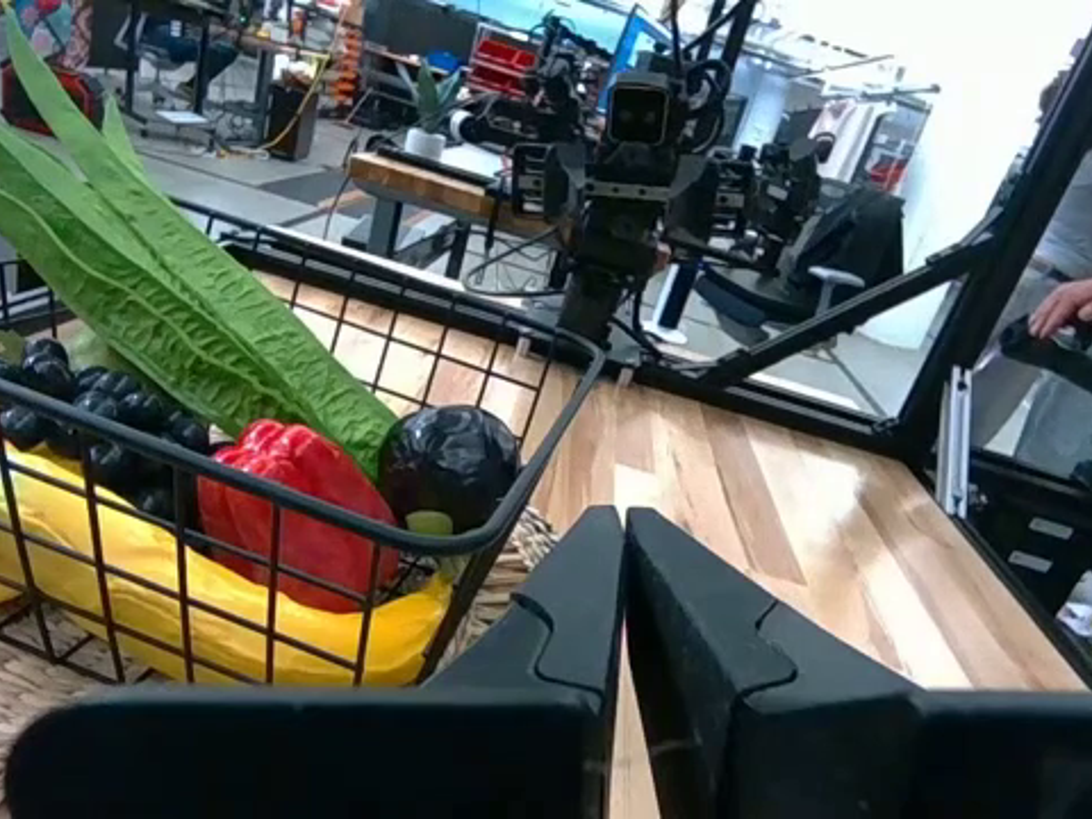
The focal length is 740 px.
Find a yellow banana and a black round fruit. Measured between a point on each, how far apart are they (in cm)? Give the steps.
Yellow banana: at (119, 581), depth ~ 25.1 cm
Black round fruit: at (444, 467), depth ~ 30.2 cm
Offset in the image plane ~ 11.0 cm
Depth offset = 30.2 - 25.1 = 5.1 cm
Straight-line distance = sqrt(offset in the image plane**2 + depth offset**2) = sqrt(11.0**2 + 5.1**2) = 12.1 cm
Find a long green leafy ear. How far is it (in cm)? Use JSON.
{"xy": [176, 296], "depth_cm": 32.6}
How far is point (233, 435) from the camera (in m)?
0.332
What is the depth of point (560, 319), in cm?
75.7
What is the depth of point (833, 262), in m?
3.159
